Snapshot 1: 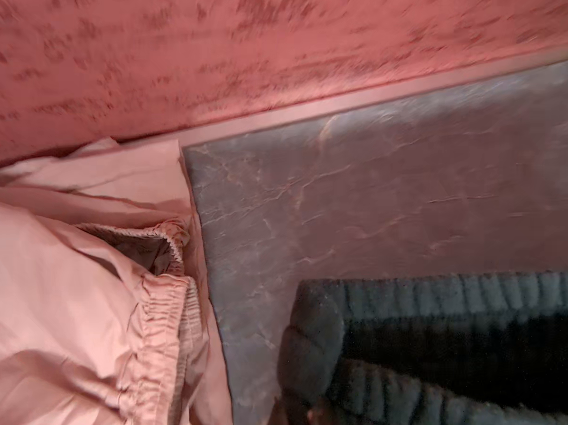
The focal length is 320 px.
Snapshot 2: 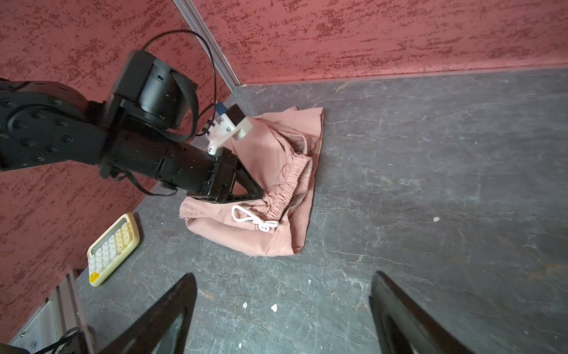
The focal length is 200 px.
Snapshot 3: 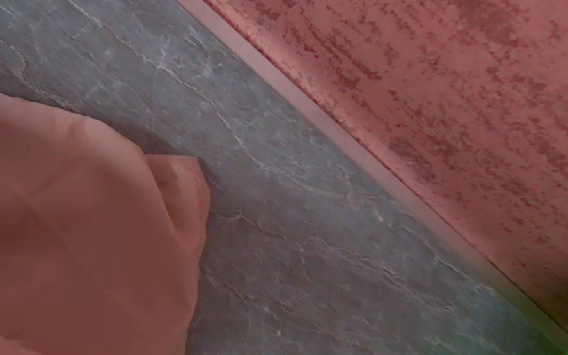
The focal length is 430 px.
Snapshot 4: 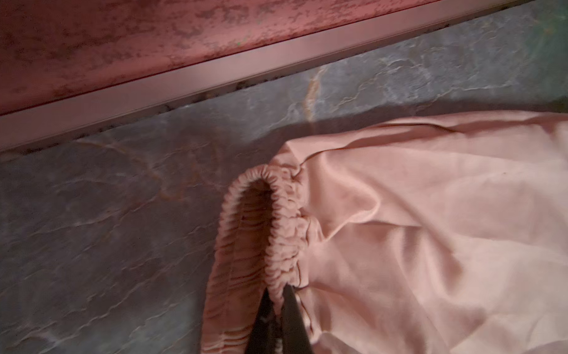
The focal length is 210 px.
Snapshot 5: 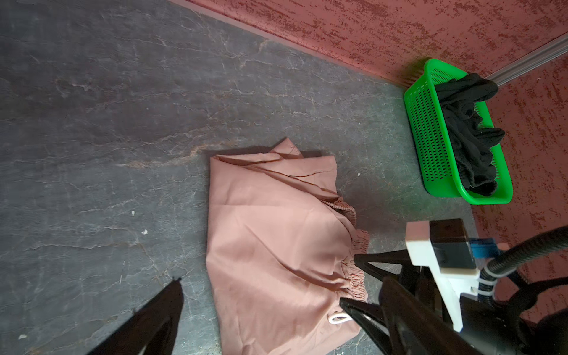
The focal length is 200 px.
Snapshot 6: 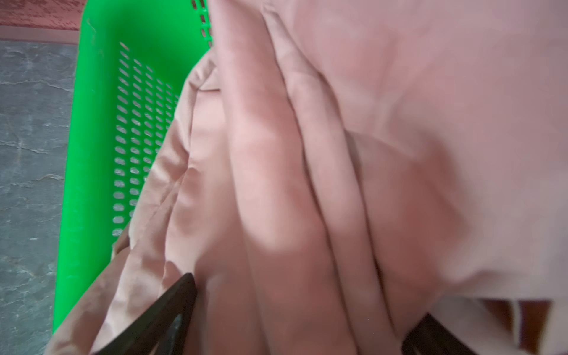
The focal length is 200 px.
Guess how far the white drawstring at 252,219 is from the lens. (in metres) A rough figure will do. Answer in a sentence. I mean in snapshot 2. From where the picture was taken, the white drawstring at 252,219 is about 0.32 m away.
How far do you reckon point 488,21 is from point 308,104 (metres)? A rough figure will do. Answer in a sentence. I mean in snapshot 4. Taking depth into account, point 488,21 and point 308,104 are 0.19 m apart.
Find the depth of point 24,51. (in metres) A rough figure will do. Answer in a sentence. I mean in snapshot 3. The range from the camera to point 24,51 is 0.29 m.
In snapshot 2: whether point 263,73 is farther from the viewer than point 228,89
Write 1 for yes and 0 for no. 0
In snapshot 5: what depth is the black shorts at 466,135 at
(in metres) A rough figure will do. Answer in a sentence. Looking through the camera, the black shorts at 466,135 are about 0.55 m away.
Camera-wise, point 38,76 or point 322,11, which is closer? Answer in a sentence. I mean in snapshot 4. Between point 38,76 and point 322,11, the lens is nearest to point 38,76.
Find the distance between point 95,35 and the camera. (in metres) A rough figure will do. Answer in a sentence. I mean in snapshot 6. Point 95,35 has a depth from the camera of 0.14 m.
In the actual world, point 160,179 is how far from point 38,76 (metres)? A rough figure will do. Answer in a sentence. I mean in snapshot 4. Point 38,76 lies at a distance from point 160,179 of about 0.09 m.
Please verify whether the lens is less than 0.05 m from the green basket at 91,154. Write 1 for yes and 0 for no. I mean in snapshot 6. 0
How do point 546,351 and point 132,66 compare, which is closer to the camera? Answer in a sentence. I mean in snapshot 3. Looking at point 546,351 and point 132,66, what sits nearer the lens is point 132,66.
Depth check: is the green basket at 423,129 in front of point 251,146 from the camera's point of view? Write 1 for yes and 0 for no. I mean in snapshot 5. 0
